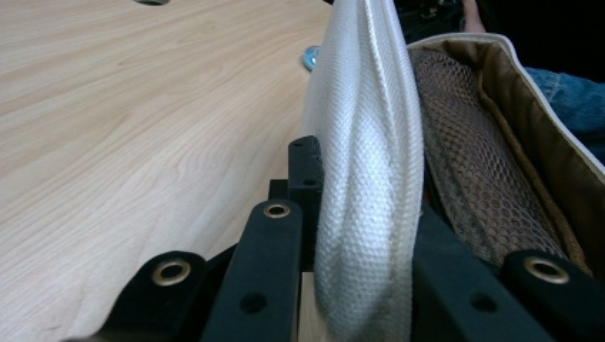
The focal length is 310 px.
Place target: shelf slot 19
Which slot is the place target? Slot 19
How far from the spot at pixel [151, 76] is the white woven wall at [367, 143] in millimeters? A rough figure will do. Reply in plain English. The vector from the white woven wall at [367, 143] to the spot at pixel [151, 76] has a length of 300 mm.
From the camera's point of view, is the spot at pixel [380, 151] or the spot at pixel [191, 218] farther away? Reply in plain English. As for the spot at pixel [191, 218] and the spot at pixel [380, 151], the farther away is the spot at pixel [191, 218].
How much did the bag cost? Can't tell from the photo.
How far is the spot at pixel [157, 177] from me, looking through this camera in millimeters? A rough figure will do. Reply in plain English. Seen from the camera, the spot at pixel [157, 177] lies at a depth of 242 mm.
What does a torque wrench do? It tightens a bolt or nut to a set torque.
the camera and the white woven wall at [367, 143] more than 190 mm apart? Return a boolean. False
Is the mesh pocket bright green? No, it's brown.
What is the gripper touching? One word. Fabric
